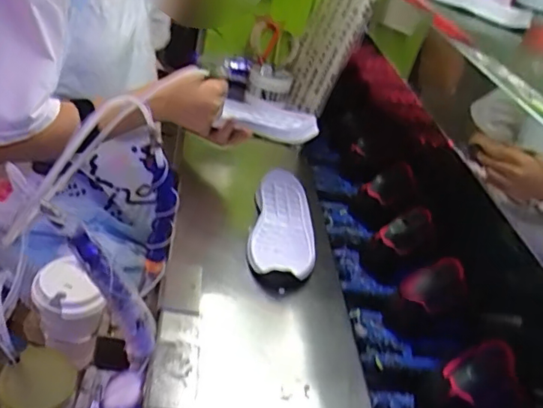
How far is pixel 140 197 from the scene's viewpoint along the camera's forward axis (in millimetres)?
910

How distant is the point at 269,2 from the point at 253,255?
896 millimetres

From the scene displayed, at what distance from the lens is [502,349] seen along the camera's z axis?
64.0 centimetres

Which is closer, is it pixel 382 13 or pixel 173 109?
pixel 173 109

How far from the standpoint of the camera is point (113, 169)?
87.1cm

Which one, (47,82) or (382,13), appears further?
(382,13)

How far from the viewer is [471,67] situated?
1.422m

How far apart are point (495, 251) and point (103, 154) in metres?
0.777

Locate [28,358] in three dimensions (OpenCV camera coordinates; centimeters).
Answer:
(-26.4, 16.8, 58.4)

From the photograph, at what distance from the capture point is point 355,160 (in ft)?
3.939

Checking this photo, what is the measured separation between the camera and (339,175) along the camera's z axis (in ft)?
3.854

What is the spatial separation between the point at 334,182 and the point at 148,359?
2.198 feet

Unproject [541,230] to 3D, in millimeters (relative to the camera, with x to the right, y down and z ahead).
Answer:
(511, 50, 1017)

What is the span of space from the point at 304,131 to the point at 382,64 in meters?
1.355

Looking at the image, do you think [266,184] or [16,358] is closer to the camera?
[16,358]

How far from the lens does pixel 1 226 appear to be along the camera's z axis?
836 millimetres

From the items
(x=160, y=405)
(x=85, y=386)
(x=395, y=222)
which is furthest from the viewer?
(x=395, y=222)

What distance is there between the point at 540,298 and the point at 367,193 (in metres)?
0.328

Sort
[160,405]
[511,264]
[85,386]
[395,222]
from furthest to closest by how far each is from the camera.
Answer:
[511,264], [395,222], [85,386], [160,405]

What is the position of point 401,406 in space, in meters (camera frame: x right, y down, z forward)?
(0.162, 0.251, 0.668)

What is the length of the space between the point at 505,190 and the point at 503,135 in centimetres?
32.1

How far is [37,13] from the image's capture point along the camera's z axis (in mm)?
605

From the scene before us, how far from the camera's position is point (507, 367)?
0.626 meters
